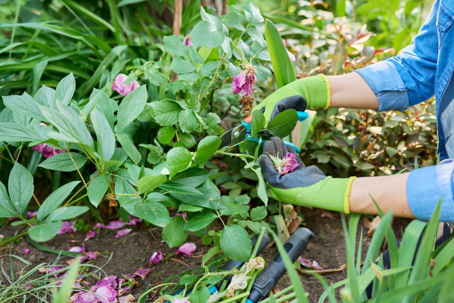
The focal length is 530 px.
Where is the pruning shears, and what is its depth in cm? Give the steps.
Position in the image: (246, 133)
Endpoints: (221, 137), (307, 116)
Span in the image = √((307 - 221)² + (137 - 116)²) = 89 px
Real span ≈ 16.2 cm
Depth = focal length · real span / span in the image = 530 · 16.2 / 89 = 96.5 cm
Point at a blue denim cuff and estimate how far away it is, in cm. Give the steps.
Position in the image: (385, 85)
Endpoints: (370, 64), (404, 110)
Span in the image = √((404 - 370)² + (110 - 64)²) = 57 px
Real span ≈ 10.7 cm
Depth = focal length · real span / span in the image = 530 · 10.7 / 57 = 99.5 cm
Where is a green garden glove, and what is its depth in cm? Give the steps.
Position in the image: (303, 181)
Endpoints: (259, 156), (349, 206)
Span in the image = √((349 - 259)² + (206 - 156)²) = 103 px
Real span ≈ 16.7 cm
Depth = focal length · real span / span in the image = 530 · 16.7 / 103 = 85.9 cm
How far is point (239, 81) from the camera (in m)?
0.92
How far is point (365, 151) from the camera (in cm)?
127.4
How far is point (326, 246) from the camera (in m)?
1.22
